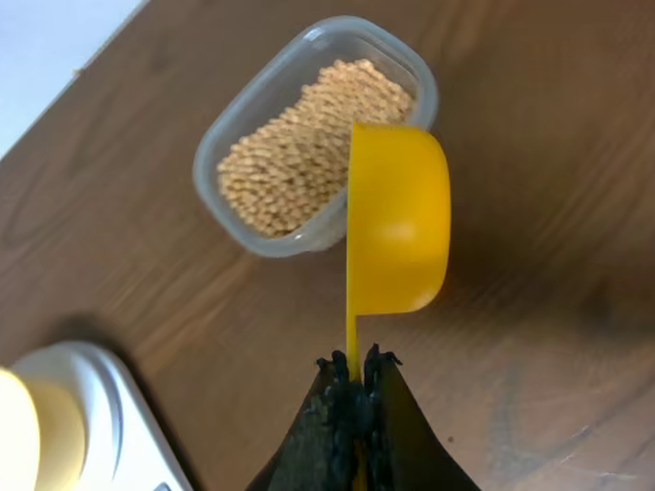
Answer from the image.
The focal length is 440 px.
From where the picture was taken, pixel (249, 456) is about 12.2 inches away.
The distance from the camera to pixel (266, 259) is 13.7 inches.
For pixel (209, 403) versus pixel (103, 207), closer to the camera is pixel (209, 403).
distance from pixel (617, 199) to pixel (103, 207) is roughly 17.0 inches
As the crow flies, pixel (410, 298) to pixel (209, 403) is 10.5 inches.
